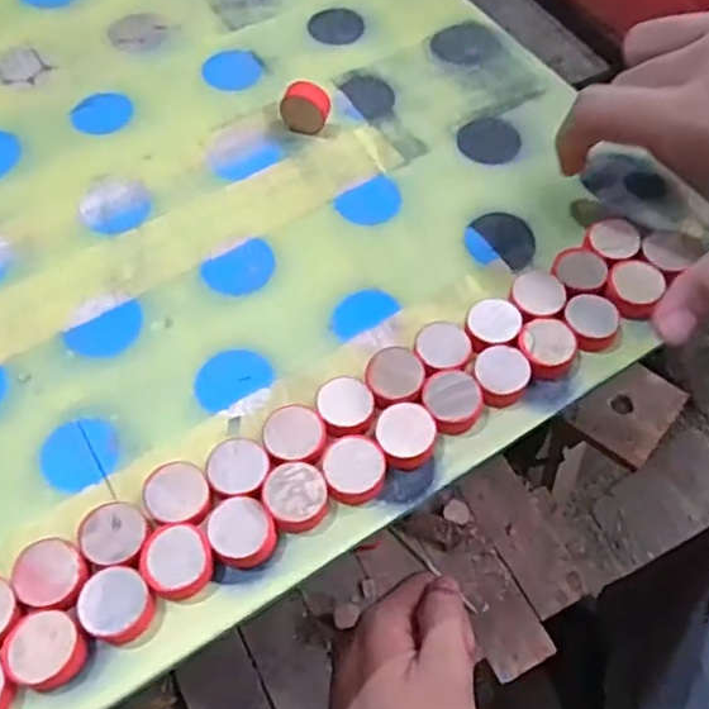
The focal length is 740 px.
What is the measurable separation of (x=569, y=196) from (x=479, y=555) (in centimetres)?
34.4

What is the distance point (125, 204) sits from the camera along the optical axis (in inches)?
13.34

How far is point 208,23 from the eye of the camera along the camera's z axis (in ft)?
1.33

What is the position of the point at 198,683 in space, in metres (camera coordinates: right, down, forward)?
(-0.111, 0.234, 0.533)

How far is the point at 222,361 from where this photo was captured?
296 mm

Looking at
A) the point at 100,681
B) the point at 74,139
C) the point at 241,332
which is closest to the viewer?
the point at 100,681

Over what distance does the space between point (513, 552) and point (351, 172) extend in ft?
1.21

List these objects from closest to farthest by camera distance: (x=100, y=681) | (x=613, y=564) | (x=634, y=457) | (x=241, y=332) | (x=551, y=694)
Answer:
(x=100, y=681) → (x=241, y=332) → (x=634, y=457) → (x=551, y=694) → (x=613, y=564)

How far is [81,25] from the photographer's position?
1.323ft

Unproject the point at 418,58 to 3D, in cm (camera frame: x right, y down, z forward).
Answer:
(3.4, -15.4, 38.8)

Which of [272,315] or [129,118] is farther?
[129,118]

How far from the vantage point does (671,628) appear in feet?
1.86

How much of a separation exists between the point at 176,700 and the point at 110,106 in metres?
0.41

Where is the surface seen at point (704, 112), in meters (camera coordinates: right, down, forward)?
(0.119, -0.082, 0.249)

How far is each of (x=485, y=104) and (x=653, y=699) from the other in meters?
0.50

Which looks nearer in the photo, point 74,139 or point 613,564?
point 74,139

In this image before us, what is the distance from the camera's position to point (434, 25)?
0.40 m

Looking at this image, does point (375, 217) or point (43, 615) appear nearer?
point (43, 615)

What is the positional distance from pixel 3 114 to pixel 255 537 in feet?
0.84

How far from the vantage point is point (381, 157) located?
0.35m

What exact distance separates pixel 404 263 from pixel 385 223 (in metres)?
0.02

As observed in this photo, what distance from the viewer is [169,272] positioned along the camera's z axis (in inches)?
12.57

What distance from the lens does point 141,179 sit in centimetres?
34.7
